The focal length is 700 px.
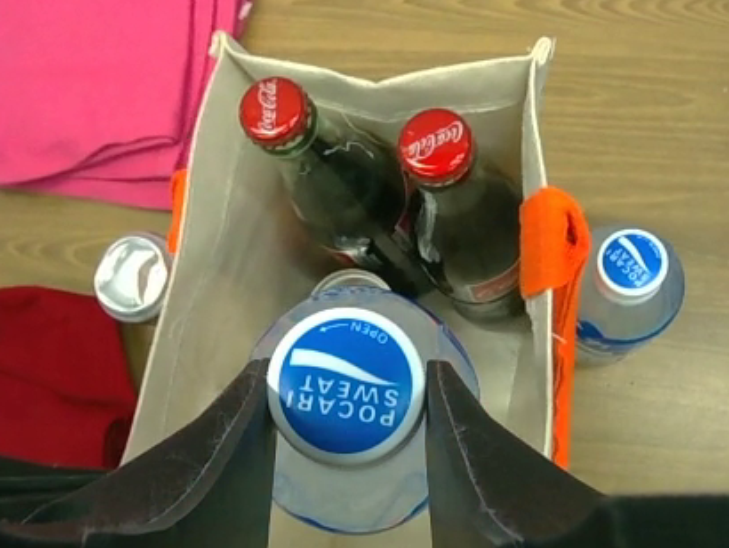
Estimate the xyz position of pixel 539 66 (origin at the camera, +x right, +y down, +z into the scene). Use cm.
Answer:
(6.7, -7.9, 26.7)

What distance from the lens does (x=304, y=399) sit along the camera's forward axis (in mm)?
127

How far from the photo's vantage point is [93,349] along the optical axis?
558mm

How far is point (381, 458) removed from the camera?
5.07 inches

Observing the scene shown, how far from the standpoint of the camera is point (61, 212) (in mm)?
623

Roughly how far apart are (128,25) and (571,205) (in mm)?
489

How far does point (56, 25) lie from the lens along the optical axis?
630 mm

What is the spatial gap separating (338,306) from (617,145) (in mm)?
437

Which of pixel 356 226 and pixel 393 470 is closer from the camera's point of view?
pixel 393 470

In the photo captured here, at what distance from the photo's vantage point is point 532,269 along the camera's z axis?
26.4cm

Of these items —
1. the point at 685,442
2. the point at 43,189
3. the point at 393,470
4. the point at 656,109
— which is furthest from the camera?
the point at 43,189

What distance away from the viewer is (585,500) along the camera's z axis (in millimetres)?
75

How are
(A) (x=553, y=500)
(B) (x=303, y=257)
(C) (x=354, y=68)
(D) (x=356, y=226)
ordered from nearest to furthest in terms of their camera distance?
1. (A) (x=553, y=500)
2. (D) (x=356, y=226)
3. (B) (x=303, y=257)
4. (C) (x=354, y=68)

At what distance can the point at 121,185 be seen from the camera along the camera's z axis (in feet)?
1.98

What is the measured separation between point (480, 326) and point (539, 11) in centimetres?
25.5

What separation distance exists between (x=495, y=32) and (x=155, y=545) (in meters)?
0.55

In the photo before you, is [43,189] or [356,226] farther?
[43,189]

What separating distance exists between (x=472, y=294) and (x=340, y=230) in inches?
3.12

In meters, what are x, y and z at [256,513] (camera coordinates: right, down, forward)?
(-0.017, 0.039, 0.112)

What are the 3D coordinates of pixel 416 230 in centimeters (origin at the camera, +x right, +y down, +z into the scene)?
(2.5, -2.1, 33.7)

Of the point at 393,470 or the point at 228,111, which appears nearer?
the point at 393,470

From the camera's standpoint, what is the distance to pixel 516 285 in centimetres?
37.4
